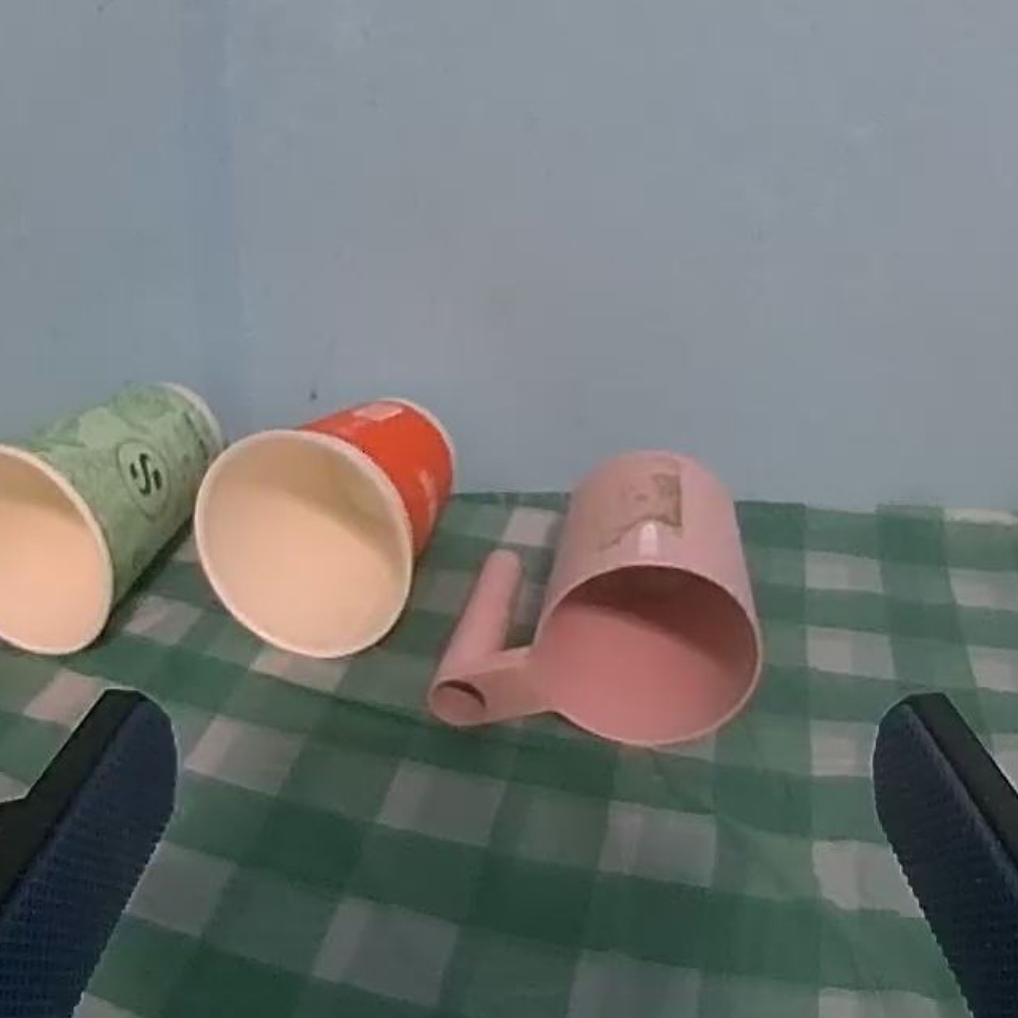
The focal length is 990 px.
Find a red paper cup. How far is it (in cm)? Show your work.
Pixel: (314, 523)
Edge pixels: (264, 640), (359, 406)
Size in pixels = √((359 − 264)² + (640 − 406)²) = 253 px
True size ≈ 9.7 cm
Depth = focal length × true size / size in pixels = 990 × 9.7 / 253 = 38.0 cm
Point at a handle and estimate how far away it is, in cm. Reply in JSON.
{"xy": [483, 681], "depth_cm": 32.0}
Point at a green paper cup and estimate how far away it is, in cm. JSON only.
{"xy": [48, 523], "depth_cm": 39.0}
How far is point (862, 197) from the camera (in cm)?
39.7
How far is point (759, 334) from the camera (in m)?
0.430
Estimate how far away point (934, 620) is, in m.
0.389
